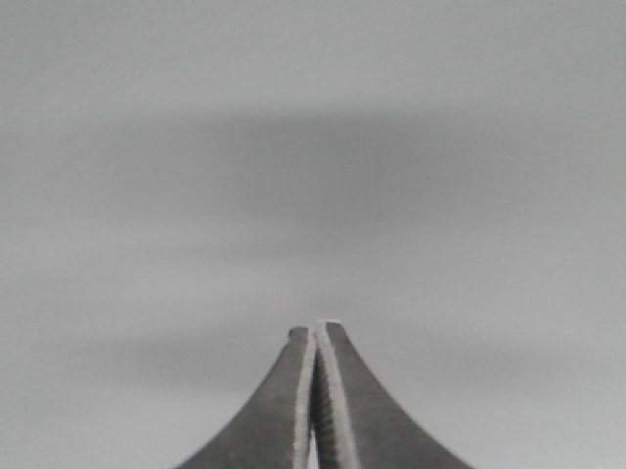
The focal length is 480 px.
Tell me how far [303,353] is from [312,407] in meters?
0.011

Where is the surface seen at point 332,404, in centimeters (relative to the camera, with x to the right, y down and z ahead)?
(0.3, 3.1, 8.3)

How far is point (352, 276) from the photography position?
200 mm

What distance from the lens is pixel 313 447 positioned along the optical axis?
0.090m

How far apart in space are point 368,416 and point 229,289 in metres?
0.137

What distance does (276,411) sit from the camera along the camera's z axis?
7.6cm

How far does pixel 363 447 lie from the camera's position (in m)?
0.066

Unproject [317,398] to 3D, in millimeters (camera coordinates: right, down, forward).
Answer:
(0, 33, 92)

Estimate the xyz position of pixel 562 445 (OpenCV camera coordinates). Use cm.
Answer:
(11.0, 9.9, 21.6)

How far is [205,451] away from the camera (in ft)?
0.215

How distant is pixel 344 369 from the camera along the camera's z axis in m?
0.090

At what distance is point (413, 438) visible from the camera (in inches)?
2.75

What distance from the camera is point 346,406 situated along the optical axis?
0.078 metres

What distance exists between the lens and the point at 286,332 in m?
0.205
